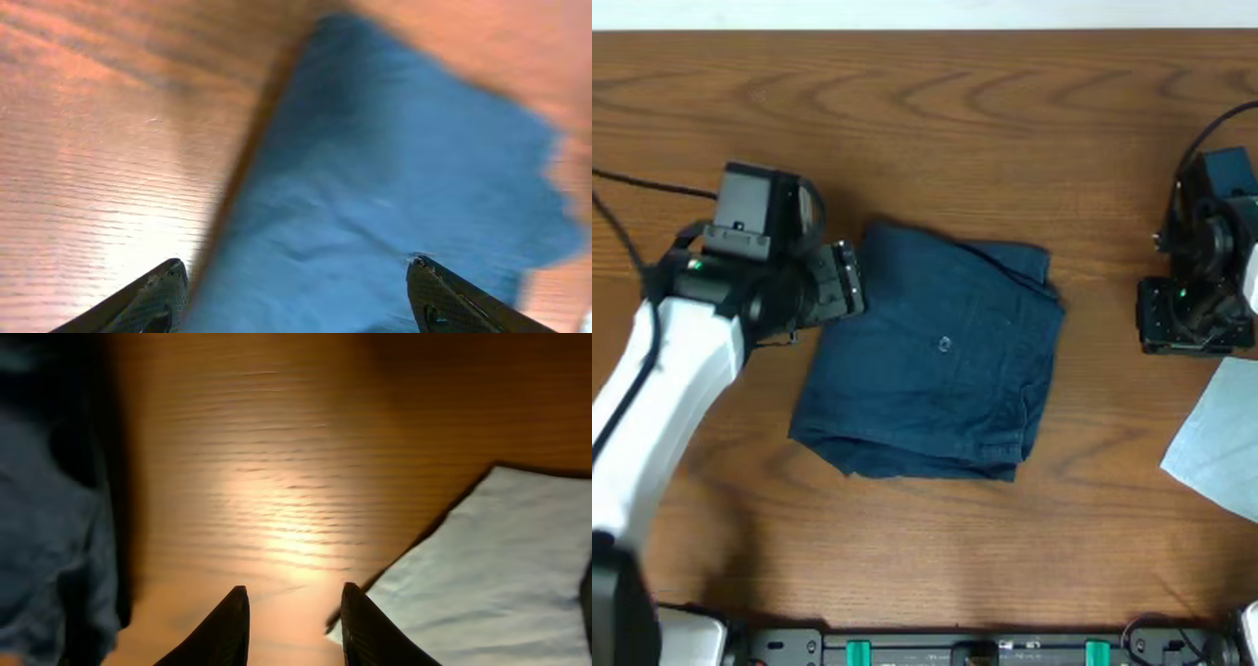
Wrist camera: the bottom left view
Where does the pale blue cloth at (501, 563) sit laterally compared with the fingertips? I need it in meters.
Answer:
0.121 m right
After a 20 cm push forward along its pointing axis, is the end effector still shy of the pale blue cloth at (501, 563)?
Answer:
no
